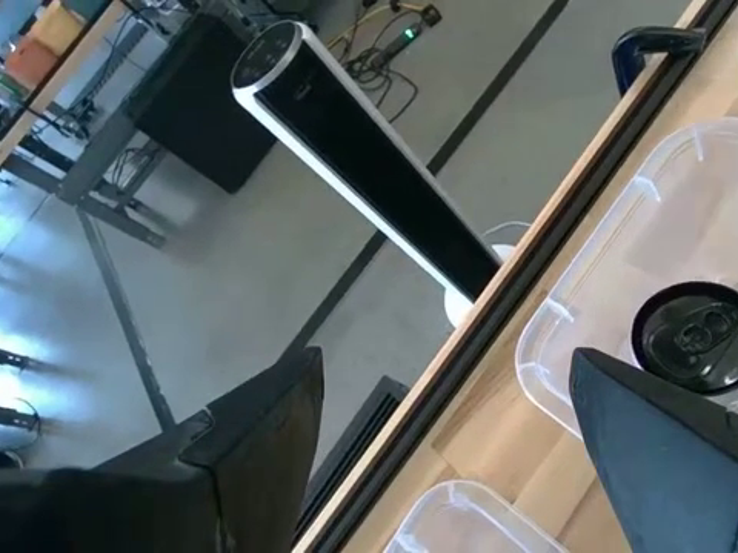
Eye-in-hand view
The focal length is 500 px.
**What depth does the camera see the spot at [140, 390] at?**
7.7 feet.

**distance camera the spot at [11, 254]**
14.3 feet.

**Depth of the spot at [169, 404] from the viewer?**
7.1 feet.

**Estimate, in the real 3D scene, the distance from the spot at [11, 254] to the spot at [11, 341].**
3.9 feet.

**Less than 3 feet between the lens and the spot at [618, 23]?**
Nope.

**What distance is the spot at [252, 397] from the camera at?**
0.3 feet.

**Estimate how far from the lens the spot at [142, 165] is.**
9.5 feet.

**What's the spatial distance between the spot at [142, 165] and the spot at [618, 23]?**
8.1 feet.

